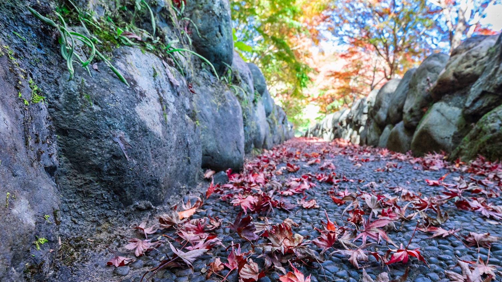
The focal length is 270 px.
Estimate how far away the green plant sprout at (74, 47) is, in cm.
36.8
